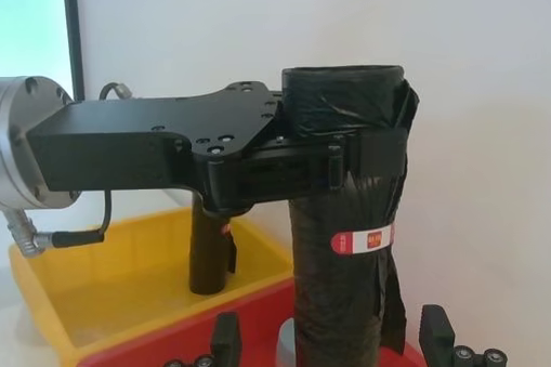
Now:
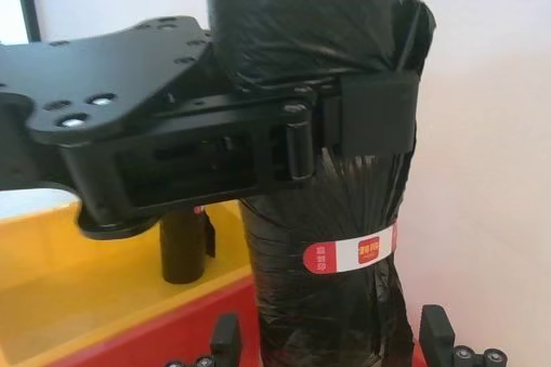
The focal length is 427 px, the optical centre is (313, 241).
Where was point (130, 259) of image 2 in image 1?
[161, 272]
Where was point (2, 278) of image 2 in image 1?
[56, 283]
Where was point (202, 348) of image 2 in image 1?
hidden
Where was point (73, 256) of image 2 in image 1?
[114, 267]
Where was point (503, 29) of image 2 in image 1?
[475, 95]
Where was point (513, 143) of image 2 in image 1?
[485, 182]
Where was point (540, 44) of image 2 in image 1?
[502, 108]
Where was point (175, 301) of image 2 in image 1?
[206, 304]
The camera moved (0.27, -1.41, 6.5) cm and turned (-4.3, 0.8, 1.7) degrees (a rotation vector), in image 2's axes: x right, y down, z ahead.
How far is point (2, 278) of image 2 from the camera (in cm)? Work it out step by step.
In image 1: (56, 283)
Lens distortion: small
Corrected for the turn = (56, 283) rotated by (4.3, -0.8, -1.7) degrees = (50, 259)
Disparity in x = 50 - 2 = 48 px
Pixels from centre = 50 - 313 = -263 px
Depth = (focal length × move right - pixels from centre × move ahead) / disparity = (427 × 0.27 - (-263) × 6.5) / 48 = (115.29 - (-1709.5)) / 48 = 1824.79 / 48 = 38.0 cm
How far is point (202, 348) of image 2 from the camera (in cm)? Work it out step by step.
In image 1: hidden, so can't triangulate
Depth by eye ≈ 33.9 cm
